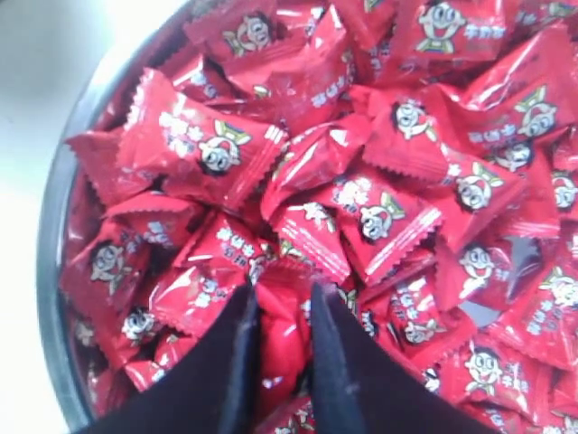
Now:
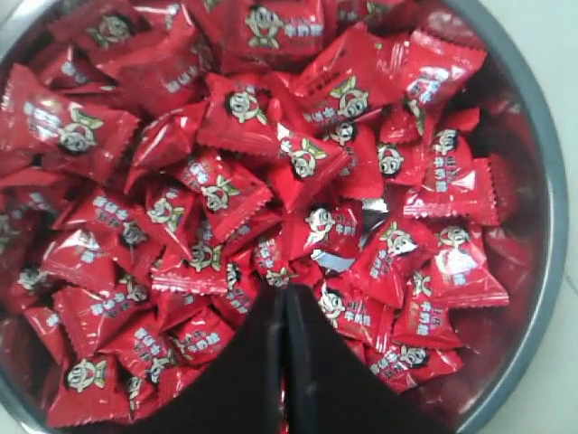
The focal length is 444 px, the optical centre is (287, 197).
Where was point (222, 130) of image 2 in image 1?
[389, 146]
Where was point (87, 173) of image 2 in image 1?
[221, 197]
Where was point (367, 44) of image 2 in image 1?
[563, 48]
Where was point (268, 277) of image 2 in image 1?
[408, 330]
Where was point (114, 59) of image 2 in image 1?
[250, 68]
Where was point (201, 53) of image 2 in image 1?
[349, 62]
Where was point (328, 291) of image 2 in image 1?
[478, 350]
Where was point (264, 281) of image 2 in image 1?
[401, 336]
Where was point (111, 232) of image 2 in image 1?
[237, 271]
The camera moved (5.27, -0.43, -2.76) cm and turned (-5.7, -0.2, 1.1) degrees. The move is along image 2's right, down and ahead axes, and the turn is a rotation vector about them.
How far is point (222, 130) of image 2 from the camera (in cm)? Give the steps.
In image 1: (389, 146)
Lens distortion: small
Without the rotation = (389, 146) rotated by (5.7, 0.2, -1.1) degrees = (391, 99)
Shift in x = 391 - 222 = 169 px
Pixels from centre = 391 - 287 = 104 px
Depth = (focal length · move right - pixels from centre · move ahead) / shift = (444 · 5.27 - 104 · (-2.76)) / 169 = (2339.88 - (-287.04)) / 169 = 2626.92 / 169 = 15.5 cm
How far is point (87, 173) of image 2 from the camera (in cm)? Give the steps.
In image 1: (221, 197)
Lens distortion: small
Without the rotation = (221, 197) rotated by (5.7, 0.2, -1.1) degrees = (222, 154)
Shift in x = 222 - 87 = 135 px
Pixels from centre = 222 - 287 = -65 px
Depth = (focal length · move right - pixels from centre · move ahead) / shift = (444 · 5.27 - (-65) · (-2.76)) / 135 = (2339.88 - 179.4) / 135 = 2160.48 / 135 = 16.0 cm
